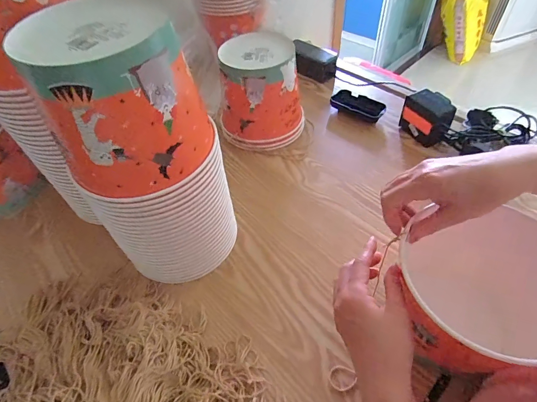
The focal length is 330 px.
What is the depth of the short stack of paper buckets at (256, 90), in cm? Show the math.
Opposite edges: (260, 31), (260, 150)
True span ~ 21.9 cm
Apparent span = 150 - 31 = 119 px
Distance = focal length * true span / apparent span = 330 * 21.9 / 119 = 60.7 cm
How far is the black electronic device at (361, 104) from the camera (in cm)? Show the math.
Opposite edges: (331, 96), (383, 114)
True span ~ 11.3 cm
Apparent span = sqrt((383 - 331)**2 + (114 - 96)**2) = 55 px
Distance = focal length * true span / apparent span = 330 * 11.3 / 55 = 67.8 cm
